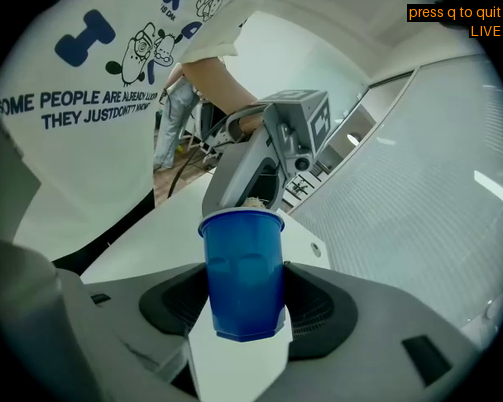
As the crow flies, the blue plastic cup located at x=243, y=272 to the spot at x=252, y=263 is 0.3 inches.
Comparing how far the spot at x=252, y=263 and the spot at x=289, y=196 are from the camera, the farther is the spot at x=289, y=196.
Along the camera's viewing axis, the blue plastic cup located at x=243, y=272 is 2.6 inches out.
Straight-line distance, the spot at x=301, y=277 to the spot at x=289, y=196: 98.3 inches.
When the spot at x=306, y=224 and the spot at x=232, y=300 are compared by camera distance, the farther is the spot at x=306, y=224.
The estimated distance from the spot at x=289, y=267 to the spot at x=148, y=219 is 10.0 inches.
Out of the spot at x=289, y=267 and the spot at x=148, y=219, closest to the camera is the spot at x=289, y=267.
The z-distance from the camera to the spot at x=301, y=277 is 2.5 inches.
